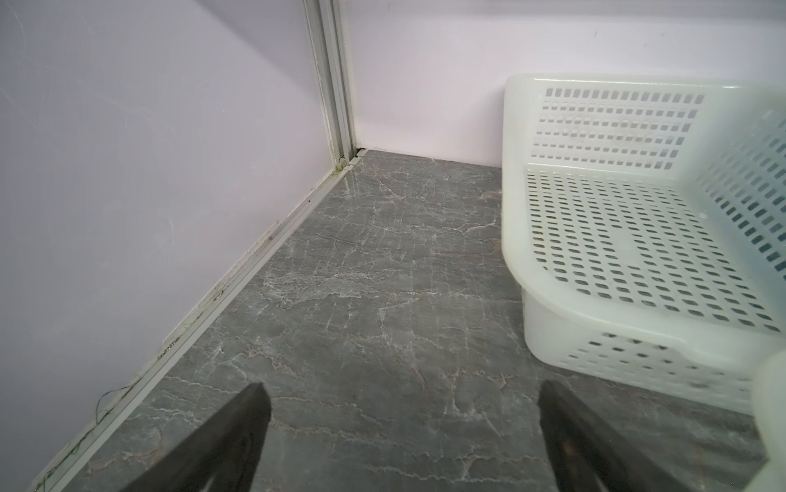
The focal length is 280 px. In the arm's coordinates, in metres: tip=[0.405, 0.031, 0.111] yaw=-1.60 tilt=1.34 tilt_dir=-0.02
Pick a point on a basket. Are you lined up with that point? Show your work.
Basket: at (645, 168)
Going straight down, the gripper lands at: (400, 480)
Offset right in the picture ≈ 0.315 m
Offset up in the picture ≈ 0.282 m
Picture right, in the arm's axes = (cos(yaw), sin(yaw)) = (cos(-1.60), sin(-1.60)) = (-0.029, -1.000)
Picture up, in the arm's axes = (-sin(yaw), cos(yaw)) = (1.000, -0.029)
Move = offset right * picture right + offset up * picture up = 0.315 * (-0.029, -1.000) + 0.282 * (1.000, -0.029) = (0.273, -0.323) m
Target = tip + move = (0.405, 0.031) + (0.273, -0.323) = (0.678, -0.292) m
Distance to move = sqrt(0.273^2 + (-0.323)^2) = 0.423 m
Lined up (within 0.02 m)? 0.423 >= 0.02, so no
